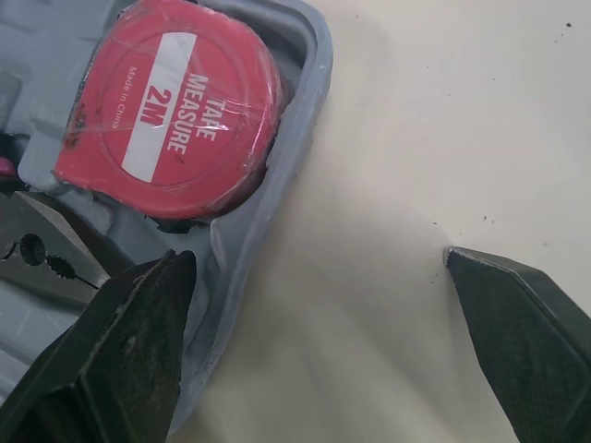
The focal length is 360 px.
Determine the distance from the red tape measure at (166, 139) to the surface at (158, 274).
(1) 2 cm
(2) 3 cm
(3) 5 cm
2

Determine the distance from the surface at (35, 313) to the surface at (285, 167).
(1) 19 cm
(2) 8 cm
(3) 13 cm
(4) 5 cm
2

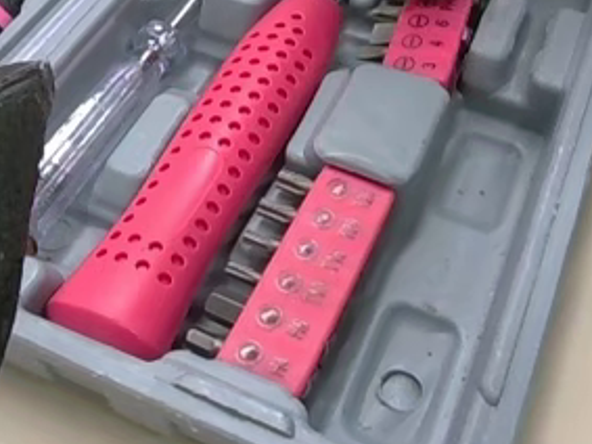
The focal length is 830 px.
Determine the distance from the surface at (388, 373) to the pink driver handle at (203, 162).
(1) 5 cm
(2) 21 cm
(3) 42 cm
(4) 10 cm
1

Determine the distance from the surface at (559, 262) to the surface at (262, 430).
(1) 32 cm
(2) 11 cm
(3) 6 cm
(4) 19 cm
3

